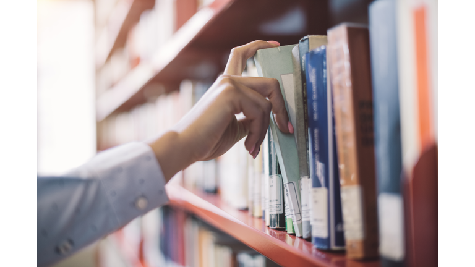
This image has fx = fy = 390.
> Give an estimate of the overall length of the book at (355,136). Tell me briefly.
Roughly 0.219m at its longest.
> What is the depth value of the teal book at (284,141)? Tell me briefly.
Roughly 0.484m from the viewpoint.
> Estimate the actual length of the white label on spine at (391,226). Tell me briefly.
Approximately 0.058m.
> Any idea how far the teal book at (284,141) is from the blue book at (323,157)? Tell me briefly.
About 0.091m apart.
